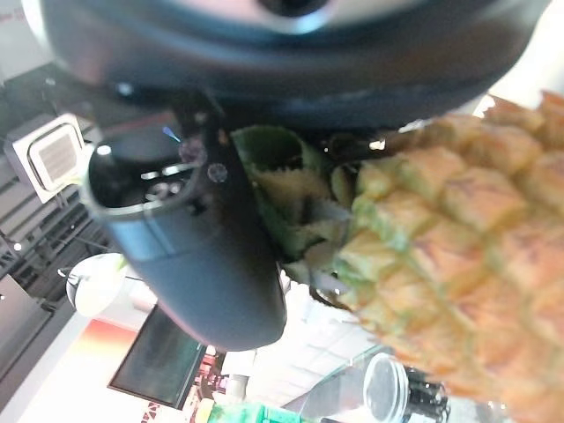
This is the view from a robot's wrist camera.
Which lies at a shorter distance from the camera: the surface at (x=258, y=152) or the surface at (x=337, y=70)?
The surface at (x=337, y=70)
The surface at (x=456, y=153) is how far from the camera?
About 2.5 inches
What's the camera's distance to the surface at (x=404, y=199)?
About 2.4 inches
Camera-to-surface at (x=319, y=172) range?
About 2.7 inches
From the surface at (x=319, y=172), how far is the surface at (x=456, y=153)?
About 1.3 inches
